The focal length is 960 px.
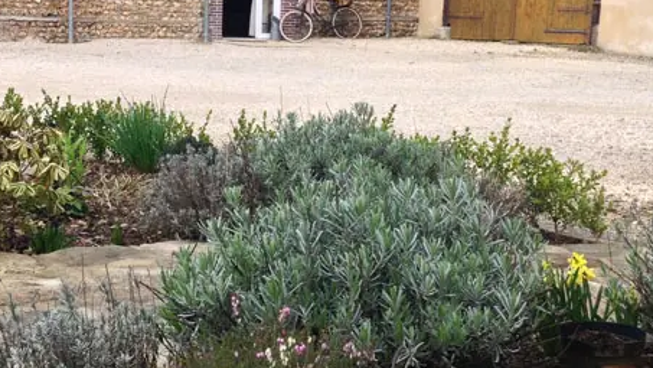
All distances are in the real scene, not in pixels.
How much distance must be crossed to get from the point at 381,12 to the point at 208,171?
596 inches

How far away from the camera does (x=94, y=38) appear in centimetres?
1574

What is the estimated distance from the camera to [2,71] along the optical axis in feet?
34.5

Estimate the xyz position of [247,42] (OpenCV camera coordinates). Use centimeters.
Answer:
(-140, -249, 1684)

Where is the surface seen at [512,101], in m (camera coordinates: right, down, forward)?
(1.74, -0.77, 9.13)

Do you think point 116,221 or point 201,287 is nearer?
point 201,287

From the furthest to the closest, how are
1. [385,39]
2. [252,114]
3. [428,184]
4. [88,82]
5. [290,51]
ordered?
1. [385,39]
2. [290,51]
3. [88,82]
4. [252,114]
5. [428,184]

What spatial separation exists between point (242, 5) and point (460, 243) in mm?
16880

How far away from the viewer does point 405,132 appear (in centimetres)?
685

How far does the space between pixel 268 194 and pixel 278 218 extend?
144 centimetres

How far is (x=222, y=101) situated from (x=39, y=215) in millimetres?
4746

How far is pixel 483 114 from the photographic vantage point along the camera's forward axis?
800cm

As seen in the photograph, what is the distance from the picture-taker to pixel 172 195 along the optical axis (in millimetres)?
3804

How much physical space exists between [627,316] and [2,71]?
934 centimetres

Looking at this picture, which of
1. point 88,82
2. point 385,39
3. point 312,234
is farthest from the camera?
point 385,39

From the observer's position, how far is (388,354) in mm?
1981

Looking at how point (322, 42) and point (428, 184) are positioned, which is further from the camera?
point (322, 42)

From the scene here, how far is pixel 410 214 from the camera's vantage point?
2449 millimetres

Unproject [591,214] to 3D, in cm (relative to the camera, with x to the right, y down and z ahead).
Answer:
(107, 12, 399)

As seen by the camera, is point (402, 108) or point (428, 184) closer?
point (428, 184)

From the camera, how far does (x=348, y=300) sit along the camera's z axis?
203 centimetres

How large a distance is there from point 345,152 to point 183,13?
1338 centimetres

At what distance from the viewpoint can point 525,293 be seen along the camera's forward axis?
2.09 meters
